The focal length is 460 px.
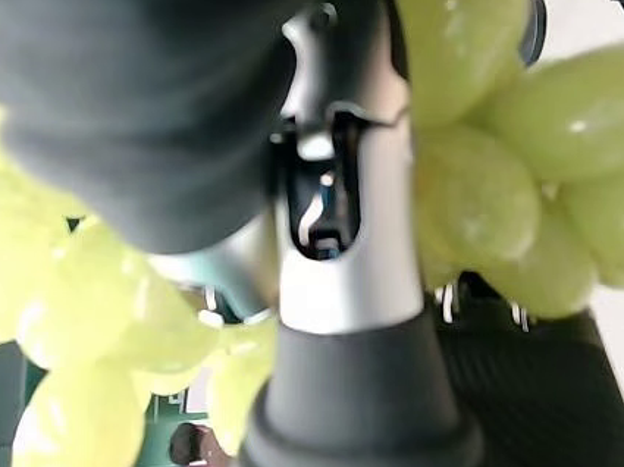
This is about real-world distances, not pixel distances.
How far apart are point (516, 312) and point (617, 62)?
56 mm

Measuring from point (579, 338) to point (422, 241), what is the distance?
1.96 inches

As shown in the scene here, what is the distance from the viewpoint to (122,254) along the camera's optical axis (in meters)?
0.097

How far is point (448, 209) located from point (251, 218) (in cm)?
3.6

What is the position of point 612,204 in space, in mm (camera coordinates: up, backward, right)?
(6, -87, 58)

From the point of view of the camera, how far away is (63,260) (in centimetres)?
10.0

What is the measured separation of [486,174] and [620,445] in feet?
0.217

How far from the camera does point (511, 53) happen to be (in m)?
0.086

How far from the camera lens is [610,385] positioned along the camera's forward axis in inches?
4.06

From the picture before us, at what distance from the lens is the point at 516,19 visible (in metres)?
0.082

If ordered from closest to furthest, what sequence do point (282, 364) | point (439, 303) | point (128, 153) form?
point (128, 153)
point (282, 364)
point (439, 303)

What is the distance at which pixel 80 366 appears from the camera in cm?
10.5

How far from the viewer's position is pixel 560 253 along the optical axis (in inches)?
3.61

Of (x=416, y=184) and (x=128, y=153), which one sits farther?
(x=416, y=184)

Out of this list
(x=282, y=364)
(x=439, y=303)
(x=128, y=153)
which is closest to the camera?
(x=128, y=153)

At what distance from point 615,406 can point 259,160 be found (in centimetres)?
9.4

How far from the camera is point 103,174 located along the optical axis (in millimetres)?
64

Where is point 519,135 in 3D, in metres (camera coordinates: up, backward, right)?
(0.019, -0.086, 0.039)

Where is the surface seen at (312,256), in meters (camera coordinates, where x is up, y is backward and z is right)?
(-0.004, -0.078, 0.000)

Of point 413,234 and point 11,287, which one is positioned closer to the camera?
point 413,234

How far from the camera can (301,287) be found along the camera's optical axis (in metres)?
0.079

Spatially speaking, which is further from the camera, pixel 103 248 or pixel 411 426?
pixel 103 248

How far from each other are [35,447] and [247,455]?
0.049 m
